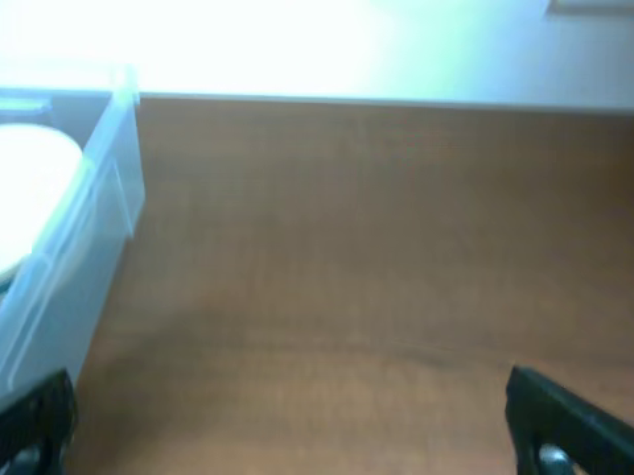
Say the depth of the point at <406, 211>. (in mm) Tell me briefly.
Depth: 463 mm.
Say the depth of the point at <532, 110>. (in mm) Tell me briefly.
Depth: 638 mm.
Say the depth of the point at <414, 251>. (in mm) Tell me briefly.
Depth: 425 mm.
Say the depth of the point at <333, 327>. (in mm) Tell me briefly.
Depth: 357 mm.
Say the depth of the point at <588, 276>. (in mm) Tell me briefly.
Depth: 421 mm.
Say the depth of the point at <95, 413>. (in mm) Tell me briefly.
Depth: 289 mm.
the point at <53, 408> further than 30 mm from cam
yep
The point at <333, 327> and the point at <95, 413>: distance, in mm? Tell me briefly.
Close to 189 mm.
